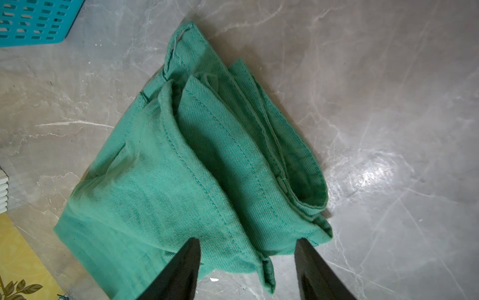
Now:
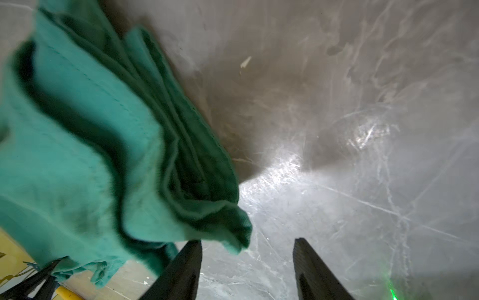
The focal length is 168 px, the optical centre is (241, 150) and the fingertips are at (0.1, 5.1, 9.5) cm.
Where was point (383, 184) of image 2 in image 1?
[340, 252]
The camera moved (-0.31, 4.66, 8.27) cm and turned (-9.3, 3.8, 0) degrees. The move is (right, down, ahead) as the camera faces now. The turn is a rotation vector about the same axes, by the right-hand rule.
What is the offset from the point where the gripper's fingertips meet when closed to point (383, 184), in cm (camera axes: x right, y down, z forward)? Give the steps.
In image 1: (340, 252)
Lens distortion: small
Corrected for the turn = (340, 252) rotated by (9.3, -3.8, 0) degrees = (319, 215)
Parallax in x = 319 - 383 = -64 px
Pixels from centre = 319 - 241 = 78 px
Depth = (focal length × move right - pixels from centre × move ahead) / parallax = (168 × (-0.31) - 78 × 8.27) / (-64) = (-52.08 - 645.06) / (-64) = -697.14 / (-64) = 10.9 cm
Right of the camera = (x - centre x) × depth / focal length = (383 - 241) × 10.9 / 168 = 9.2 cm
Down from the camera = (y - centre y) × depth / focal length = (184 - 150) × 10.9 / 168 = 2.2 cm
Offset = (right, down, depth) - fingertips = (9.2, 2.2, 10.9) - (0.1, 5.1, 9.5) = (9.1, -2.9, 1.4) cm
Between the fingers? no
